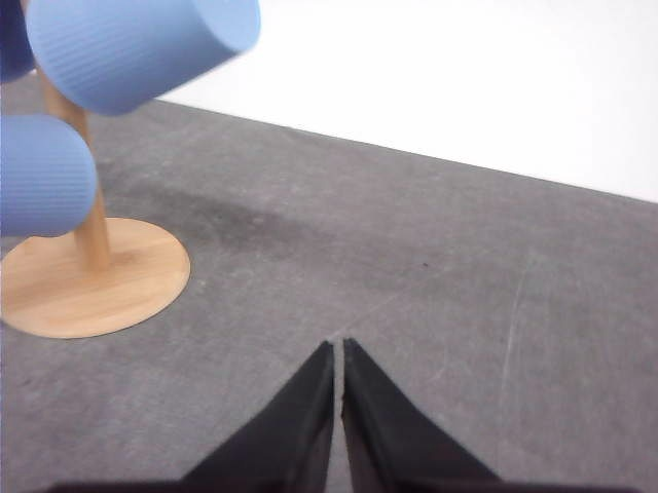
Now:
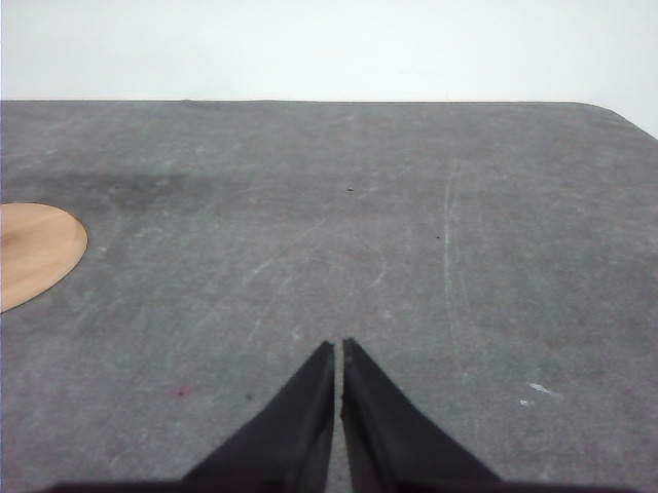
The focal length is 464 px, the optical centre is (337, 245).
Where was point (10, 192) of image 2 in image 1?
[129, 202]
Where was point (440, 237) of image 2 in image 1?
[504, 340]
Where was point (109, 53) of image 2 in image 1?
[230, 74]
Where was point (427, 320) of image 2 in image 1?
[476, 433]
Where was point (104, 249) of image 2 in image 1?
[203, 283]
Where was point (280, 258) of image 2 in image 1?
[351, 329]
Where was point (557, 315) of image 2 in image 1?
[601, 458]
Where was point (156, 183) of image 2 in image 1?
[253, 219]
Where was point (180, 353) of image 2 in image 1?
[255, 411]
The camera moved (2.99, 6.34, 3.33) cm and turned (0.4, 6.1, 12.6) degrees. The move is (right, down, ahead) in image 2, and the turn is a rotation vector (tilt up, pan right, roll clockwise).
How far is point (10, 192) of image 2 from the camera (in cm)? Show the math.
In image 1: (129, 202)
Lens distortion: small
Without the rotation = (129, 202) rotated by (-0.4, -6.1, -12.6) degrees = (63, 258)
Disparity in y = 258 − 192 = 66 px
Pixels from centre = 258 − 245 = 13 px
Depth = (focal length × move down − pixels from centre × move ahead) ÷ disparity = (464 × 6.34 − 13 × 3.33) ÷ 66 = (2941.76 − 43.29) ÷ 66 = 2898.47 ÷ 66 = 43.9 cm
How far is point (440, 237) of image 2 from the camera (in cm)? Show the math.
In image 1: (504, 340)
Lens distortion: small
Without the rotation = (504, 340) rotated by (-0.4, -6.1, -12.6) degrees = (467, 308)
Disparity in y = 308 − 237 = 71 px
Pixels from centre = 308 − 245 = 63 px
Depth = (focal length × move down − pixels from centre × move ahead) ÷ disparity = (464 × 6.34 − 63 × 3.33) ÷ 71 = (2941.76 − 209.79) ÷ 71 = 2731.97 ÷ 71 = 38.5 cm
